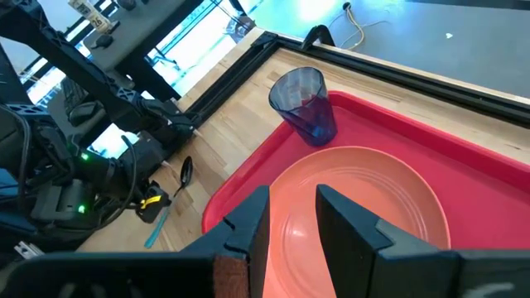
Input: Would moving right or moving left take the gripper toward the tray at column 477, row 179?
[a] right [b] left
Output: a
Input: Can you tell me if the tray at column 477, row 179 is right or left of the plate at column 363, row 172 in this shot?
[a] left [b] right
Output: b
Input: with the cup as reference, is the tray at column 477, row 179 up or down in the image
[a] down [b] up
Output: a
Input: In this photo, is the cup on the right or the left side of the gripper?
[a] right [b] left
Output: a
Input: Tell me whether the cup needs to go down or up in the image to reach the plate at column 363, row 172.
[a] up [b] down
Output: b
